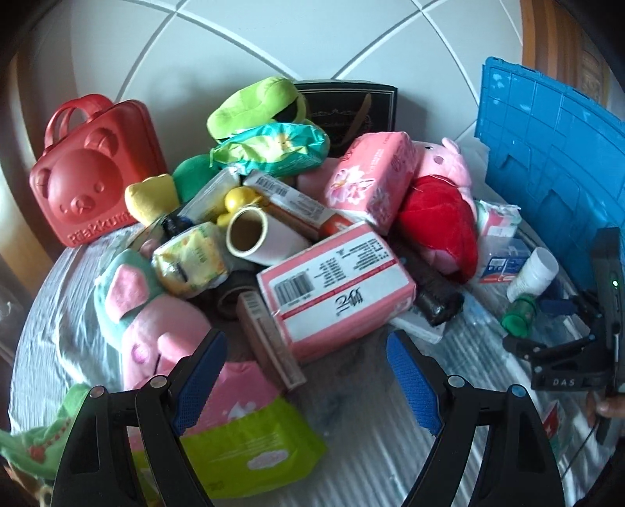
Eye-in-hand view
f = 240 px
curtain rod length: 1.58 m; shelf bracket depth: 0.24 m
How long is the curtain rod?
1.58 m
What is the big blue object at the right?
It looks like a plastic crate or bin.
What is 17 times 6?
17 times 6 is 102.
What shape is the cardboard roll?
It is a hollow cylinder.
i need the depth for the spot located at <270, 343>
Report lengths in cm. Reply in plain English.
Close to 19 centimeters.
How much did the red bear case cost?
Can't tell from the photo.
